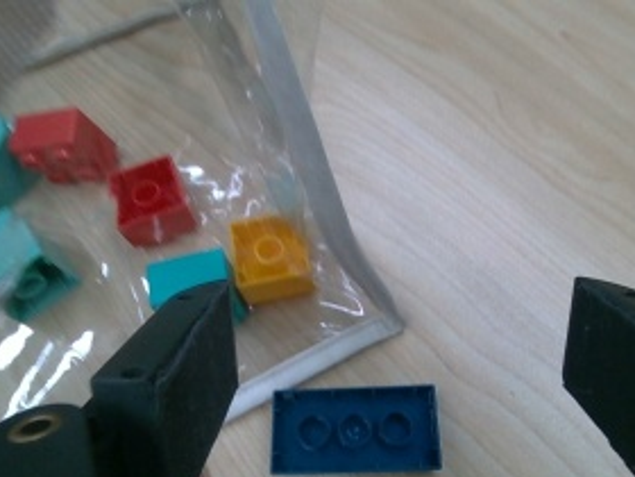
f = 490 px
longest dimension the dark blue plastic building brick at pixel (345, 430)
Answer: 6.3 cm
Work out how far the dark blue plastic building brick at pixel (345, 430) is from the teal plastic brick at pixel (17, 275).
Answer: 14.9 cm
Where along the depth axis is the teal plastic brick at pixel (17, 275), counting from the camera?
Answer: 20.2 cm
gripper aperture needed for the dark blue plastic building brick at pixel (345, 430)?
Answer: 3.0 cm
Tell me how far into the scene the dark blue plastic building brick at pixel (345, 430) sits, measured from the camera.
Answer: 19.1 cm
